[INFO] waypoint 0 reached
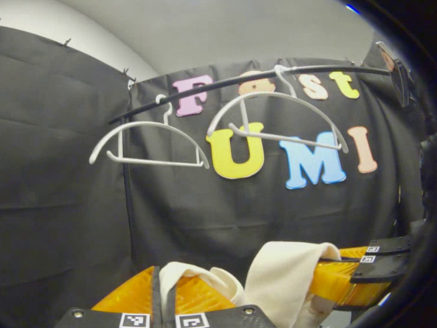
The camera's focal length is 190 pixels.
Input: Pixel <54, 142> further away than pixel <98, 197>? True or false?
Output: false
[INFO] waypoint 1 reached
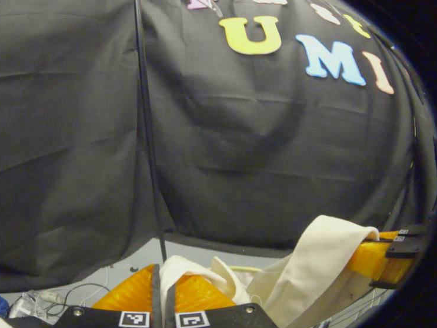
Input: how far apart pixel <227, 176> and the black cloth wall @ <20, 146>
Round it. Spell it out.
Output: eighty-six centimetres
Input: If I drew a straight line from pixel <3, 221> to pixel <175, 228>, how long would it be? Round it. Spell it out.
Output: eighty-nine centimetres
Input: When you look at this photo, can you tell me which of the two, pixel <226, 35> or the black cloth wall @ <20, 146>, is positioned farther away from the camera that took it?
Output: pixel <226, 35>
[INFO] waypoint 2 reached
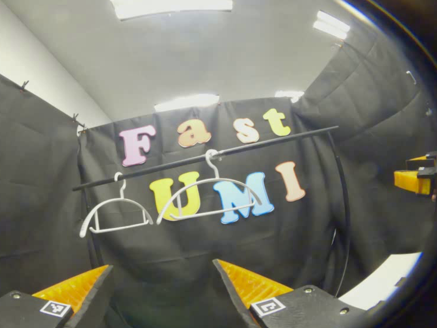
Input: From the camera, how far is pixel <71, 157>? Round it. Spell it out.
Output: one hundred three centimetres
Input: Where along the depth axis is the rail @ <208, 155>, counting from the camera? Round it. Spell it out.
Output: fifty-six centimetres
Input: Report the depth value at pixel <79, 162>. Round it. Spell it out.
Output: one hundred nine centimetres
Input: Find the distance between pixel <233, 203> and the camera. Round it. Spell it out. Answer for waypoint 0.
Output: ninety-three centimetres
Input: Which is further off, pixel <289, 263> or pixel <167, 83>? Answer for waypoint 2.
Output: pixel <167, 83>
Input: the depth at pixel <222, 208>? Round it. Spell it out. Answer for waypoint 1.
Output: ninety-two centimetres
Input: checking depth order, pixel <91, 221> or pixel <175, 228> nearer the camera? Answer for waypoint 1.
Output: pixel <91, 221>
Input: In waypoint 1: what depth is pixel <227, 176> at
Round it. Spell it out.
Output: eighty-eight centimetres
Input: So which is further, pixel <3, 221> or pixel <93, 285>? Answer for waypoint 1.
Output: pixel <93, 285>
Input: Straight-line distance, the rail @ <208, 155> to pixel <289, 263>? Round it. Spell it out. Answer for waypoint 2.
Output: ninety-four centimetres
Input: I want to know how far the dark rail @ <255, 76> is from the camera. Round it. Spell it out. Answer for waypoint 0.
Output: thirty-eight centimetres
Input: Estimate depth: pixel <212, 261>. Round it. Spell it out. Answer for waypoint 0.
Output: eighty-five centimetres
